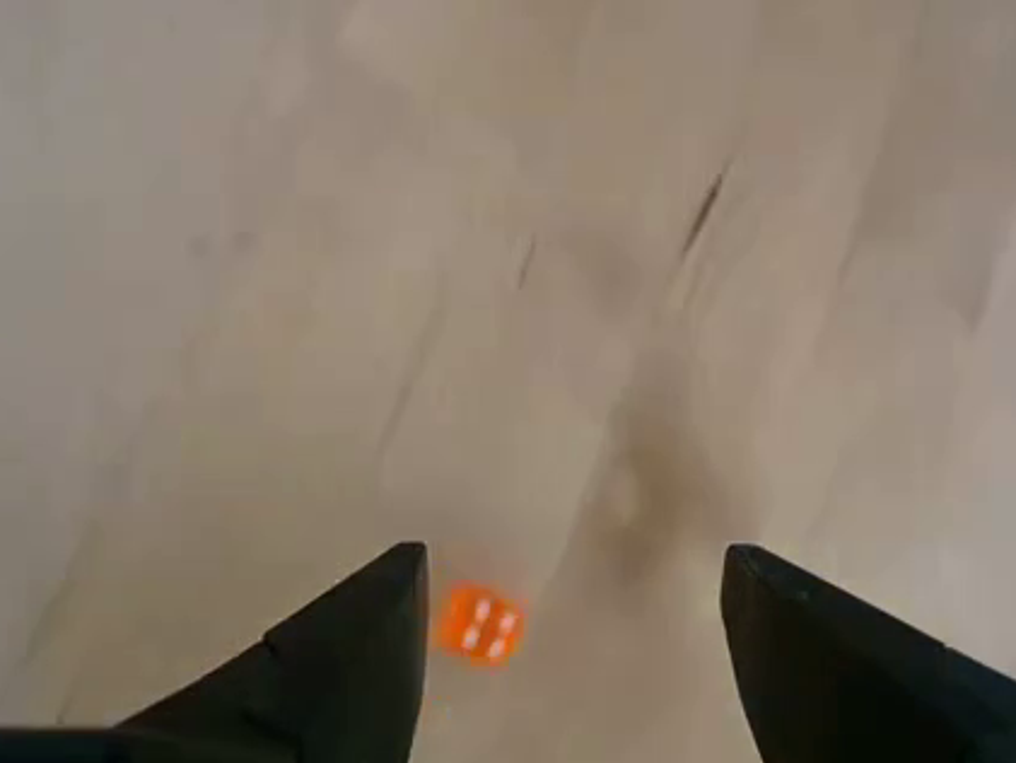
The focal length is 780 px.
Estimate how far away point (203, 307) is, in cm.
16.7
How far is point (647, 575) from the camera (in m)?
0.199
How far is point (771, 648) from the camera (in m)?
0.090
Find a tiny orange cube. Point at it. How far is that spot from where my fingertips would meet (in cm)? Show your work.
Where the fingertips would meet: at (569, 580), depth ≈ 11.0 cm
Tiny orange cube: at (483, 624), depth ≈ 18.1 cm
Forward = object depth - fingertip depth = 18.1 - 11.0 = 7.1 cm
Right of the fingertips ≈ -1.3 cm
Down from the fingertips ≈ 2.3 cm
Distance = sqrt(forward^2 + right^2 + down^2) = sqrt(7.1^2 + (-1.3)^2 + 2.3^2) = 7.6 cm
